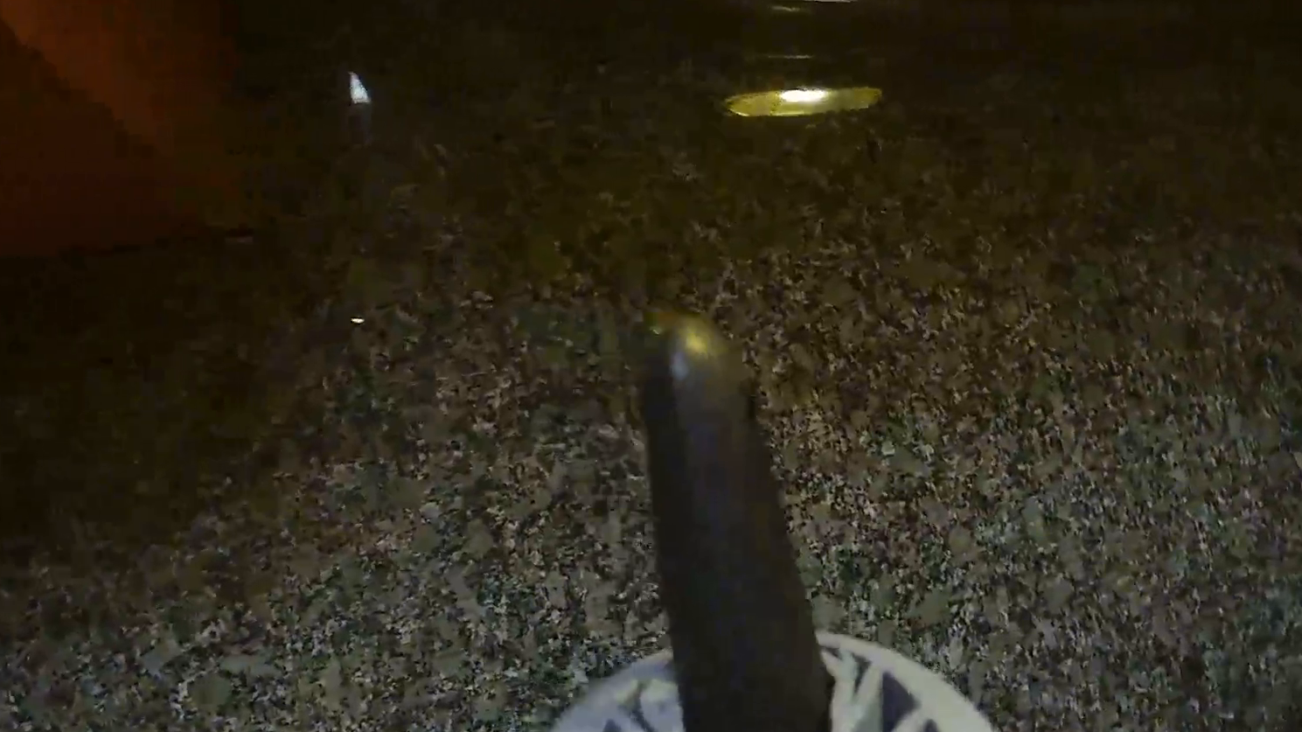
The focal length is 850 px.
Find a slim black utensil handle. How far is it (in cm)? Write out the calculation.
Position in the image: (719, 526)
Opposite edges: (674, 670), (818, 640)
Apparent size = √((818 − 674)² + (670 − 640)²) = 147 px
True size ≈ 1.8 cm
Distance from the camera = focal length × true size ÷ apparent size = 850 × 1.8 ÷ 147 = 10.4 cm
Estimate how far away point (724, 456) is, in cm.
10.9
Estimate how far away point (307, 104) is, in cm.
47.0
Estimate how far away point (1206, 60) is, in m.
0.59
